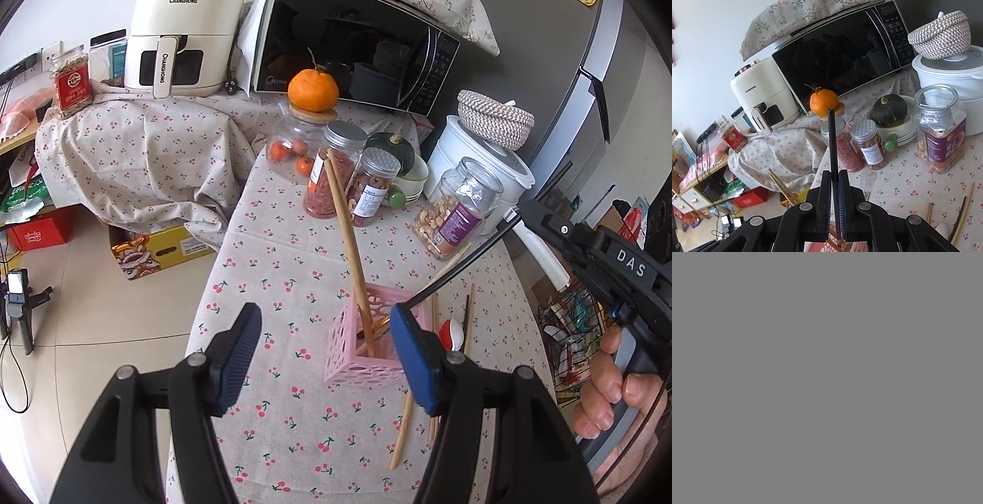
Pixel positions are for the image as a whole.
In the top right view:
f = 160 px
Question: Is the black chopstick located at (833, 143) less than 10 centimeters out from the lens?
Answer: no

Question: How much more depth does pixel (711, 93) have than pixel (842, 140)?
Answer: 45.9 centimeters

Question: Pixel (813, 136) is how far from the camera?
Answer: 61.9 centimeters

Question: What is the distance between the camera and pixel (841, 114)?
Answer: 45.4 centimeters

